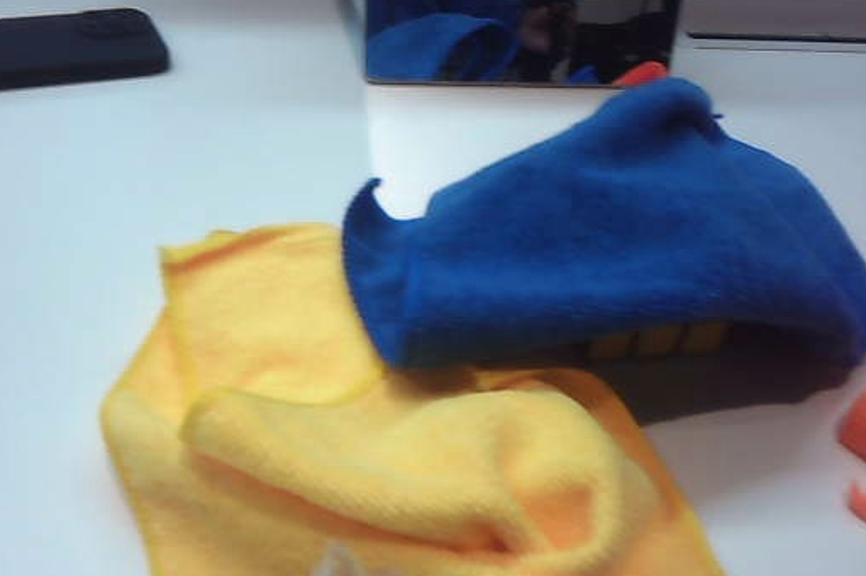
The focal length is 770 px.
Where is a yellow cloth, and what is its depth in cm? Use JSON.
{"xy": [539, 537], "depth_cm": 18.3}
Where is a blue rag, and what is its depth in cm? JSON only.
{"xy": [636, 221], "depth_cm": 25.2}
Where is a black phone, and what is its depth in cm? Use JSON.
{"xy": [109, 43], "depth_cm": 46.4}
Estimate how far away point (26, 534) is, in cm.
22.6
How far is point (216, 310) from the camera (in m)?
0.27
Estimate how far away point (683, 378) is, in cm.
29.4
